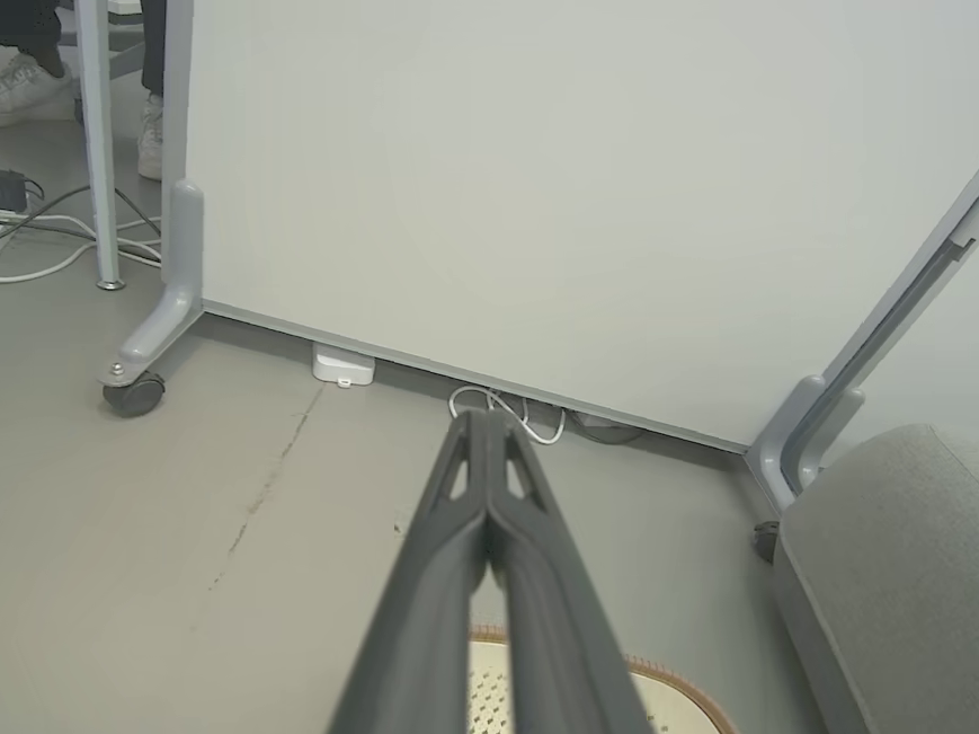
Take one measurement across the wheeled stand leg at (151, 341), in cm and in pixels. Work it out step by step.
Real size ≈ 29.6 cm
Opposite edges: (123, 415), (203, 204)
Apparent size = sqrt((203 - 123)^2 + (415 - 204)^2) = 226 px
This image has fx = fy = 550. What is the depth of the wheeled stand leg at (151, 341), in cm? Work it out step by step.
Distance = focal length * real size / apparent size = 550 * 29.6 / 226 = 72.0 cm
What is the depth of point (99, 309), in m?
0.84
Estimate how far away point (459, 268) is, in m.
0.78
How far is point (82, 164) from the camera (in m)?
1.23
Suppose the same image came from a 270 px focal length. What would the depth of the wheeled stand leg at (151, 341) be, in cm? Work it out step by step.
Distance = focal length * real size / apparent size = 270 * 29.6 / 226 = 35.4 cm
